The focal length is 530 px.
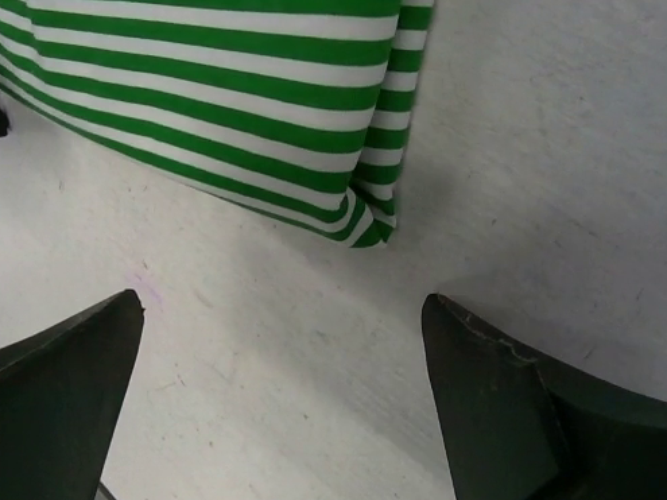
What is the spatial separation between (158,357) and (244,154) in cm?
14.5

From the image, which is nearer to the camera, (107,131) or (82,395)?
(82,395)

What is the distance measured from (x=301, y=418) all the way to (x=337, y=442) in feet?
0.056

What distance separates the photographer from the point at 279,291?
7.35 inches

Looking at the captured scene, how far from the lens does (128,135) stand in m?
0.170

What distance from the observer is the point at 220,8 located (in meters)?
0.133

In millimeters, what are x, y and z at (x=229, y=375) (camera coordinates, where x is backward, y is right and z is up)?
(-220, -44, -53)

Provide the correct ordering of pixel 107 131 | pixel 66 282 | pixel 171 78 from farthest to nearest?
pixel 66 282
pixel 107 131
pixel 171 78

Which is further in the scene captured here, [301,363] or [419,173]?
[301,363]

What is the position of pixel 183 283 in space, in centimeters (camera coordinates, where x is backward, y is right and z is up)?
(-21.8, -6.3, -1.4)

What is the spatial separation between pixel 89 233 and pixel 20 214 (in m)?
0.070

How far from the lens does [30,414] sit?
86 mm

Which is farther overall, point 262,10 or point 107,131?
point 107,131

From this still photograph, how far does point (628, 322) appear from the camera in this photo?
0.124 metres

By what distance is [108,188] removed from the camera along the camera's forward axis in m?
0.228

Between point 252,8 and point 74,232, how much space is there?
0.584ft

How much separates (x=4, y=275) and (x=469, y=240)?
31.2 centimetres

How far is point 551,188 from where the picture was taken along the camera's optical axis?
12.4 centimetres

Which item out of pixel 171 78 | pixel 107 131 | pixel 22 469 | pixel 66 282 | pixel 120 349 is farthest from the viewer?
pixel 66 282

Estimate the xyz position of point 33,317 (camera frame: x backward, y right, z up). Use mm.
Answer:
(-321, -190, -43)

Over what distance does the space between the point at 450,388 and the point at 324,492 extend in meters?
0.109

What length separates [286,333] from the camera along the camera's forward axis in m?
0.192

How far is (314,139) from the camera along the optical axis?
0.424 feet
